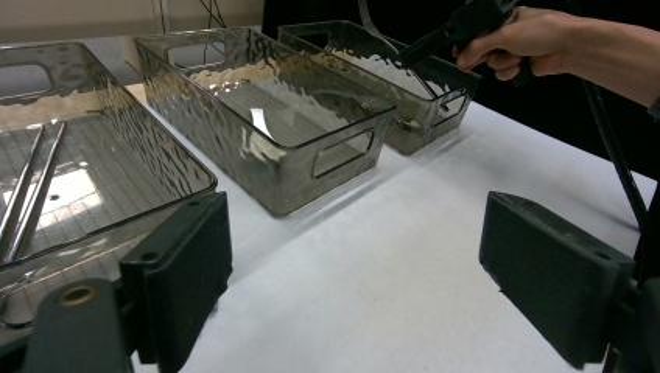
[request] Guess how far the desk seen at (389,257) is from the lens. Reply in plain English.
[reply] It's about 11.4 inches away.
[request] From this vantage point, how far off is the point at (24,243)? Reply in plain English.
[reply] Around 9.3 inches.
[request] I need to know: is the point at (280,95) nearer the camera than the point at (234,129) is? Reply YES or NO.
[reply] NO
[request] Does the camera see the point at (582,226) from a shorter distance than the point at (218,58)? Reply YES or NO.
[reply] YES
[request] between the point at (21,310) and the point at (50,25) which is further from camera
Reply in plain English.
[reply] The point at (50,25), it's more distant.
